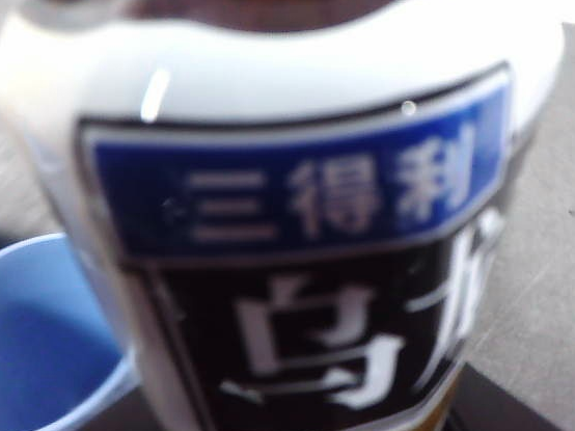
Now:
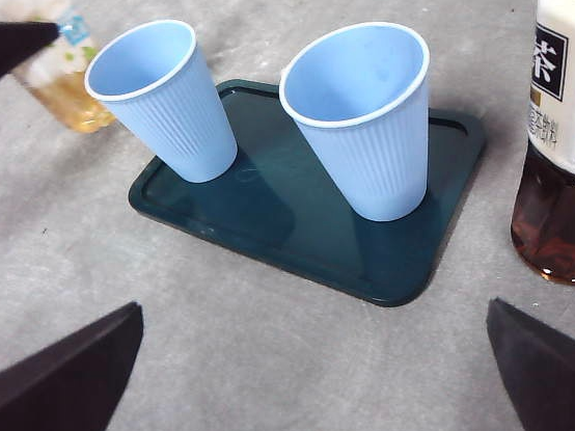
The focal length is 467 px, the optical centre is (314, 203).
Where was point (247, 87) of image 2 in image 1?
out of view
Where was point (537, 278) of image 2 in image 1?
out of view
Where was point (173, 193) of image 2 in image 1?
out of view
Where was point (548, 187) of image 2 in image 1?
out of view
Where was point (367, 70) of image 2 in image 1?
[84, 293]
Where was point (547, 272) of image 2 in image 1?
out of view
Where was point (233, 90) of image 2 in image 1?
out of view
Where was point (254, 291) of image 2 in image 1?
out of view
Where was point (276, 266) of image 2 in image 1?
out of view
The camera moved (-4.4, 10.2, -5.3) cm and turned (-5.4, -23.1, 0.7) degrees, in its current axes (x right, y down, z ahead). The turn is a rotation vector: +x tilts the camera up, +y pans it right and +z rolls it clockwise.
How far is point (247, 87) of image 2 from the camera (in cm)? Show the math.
Match in image 1: out of view, so can't triangulate
Depth ≈ 43.8 cm
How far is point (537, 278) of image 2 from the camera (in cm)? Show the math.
Match in image 1: out of view, so can't triangulate
Depth ≈ 26.9 cm
